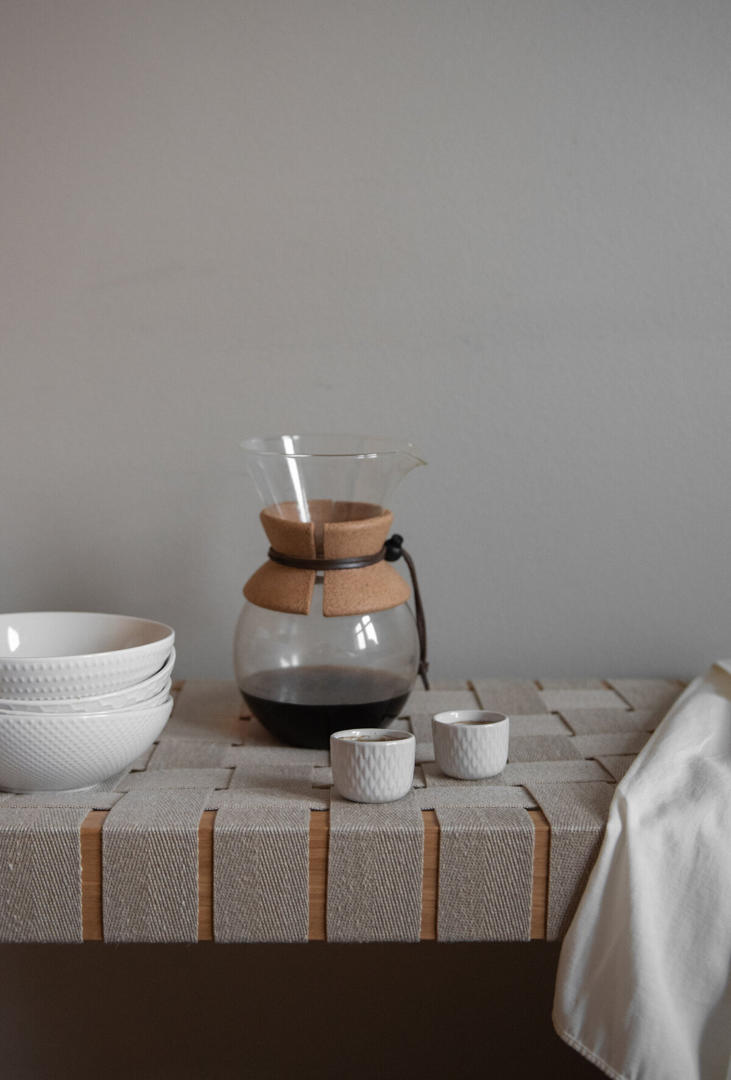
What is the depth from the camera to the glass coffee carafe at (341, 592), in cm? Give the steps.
Edge pixels: (323, 434), (323, 749)
Actual size parallel to the image plane ≈ 30.8 cm
Size in the image = 749 - 434 = 315 px
Focal length ≈ 840 px
Distance = focal length × actual size / size in the image = 840 × 30.8 / 315 = 82.1 cm
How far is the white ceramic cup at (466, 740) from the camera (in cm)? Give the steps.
Edge pixels: (433, 743), (508, 743)
Actual size parallel to the image plane ≈ 6.6 cm
Size in the image = 508 - 433 = 75 px
Distance = focal length × actual size / size in the image = 840 × 6.6 / 75 = 73.9 cm
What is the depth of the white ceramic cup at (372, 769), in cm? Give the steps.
Edge pixels: (331, 762), (414, 762)
Actual size parallel to the image plane ≈ 6.8 cm
Size in the image = 414 - 331 = 83 px
Distance = focal length × actual size / size in the image = 840 × 6.8 / 83 = 68.8 cm
